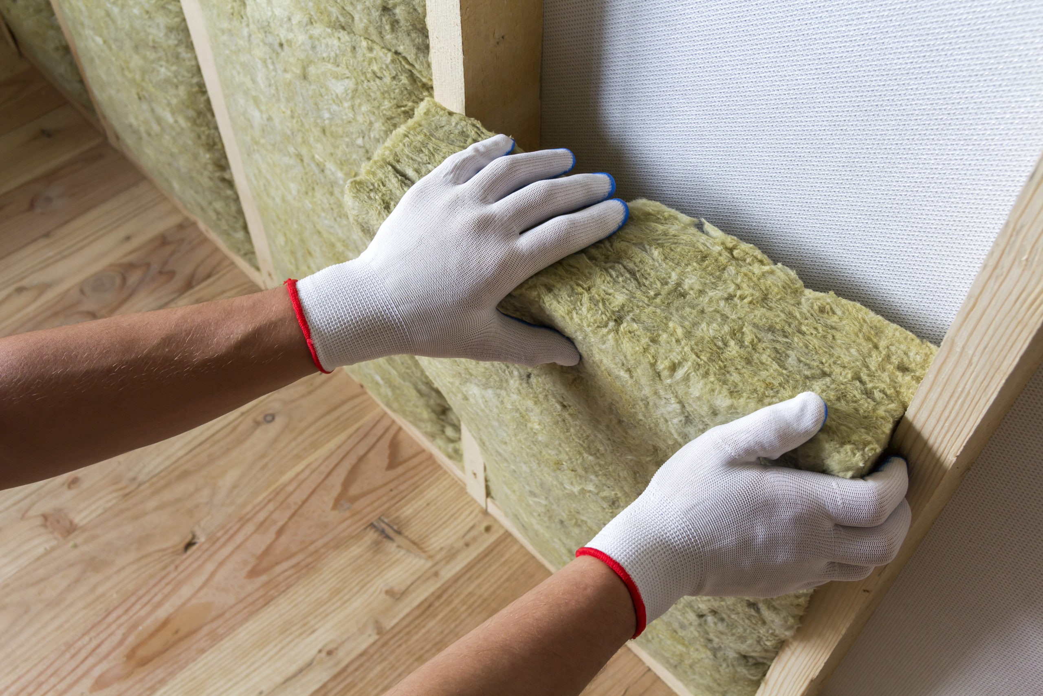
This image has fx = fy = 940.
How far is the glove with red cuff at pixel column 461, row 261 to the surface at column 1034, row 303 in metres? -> 0.32
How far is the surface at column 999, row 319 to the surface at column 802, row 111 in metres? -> 0.18
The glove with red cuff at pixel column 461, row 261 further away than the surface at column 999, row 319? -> yes
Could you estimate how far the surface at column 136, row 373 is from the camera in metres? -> 0.60
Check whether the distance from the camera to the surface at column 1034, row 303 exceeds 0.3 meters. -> yes
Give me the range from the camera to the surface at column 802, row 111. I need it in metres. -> 0.58
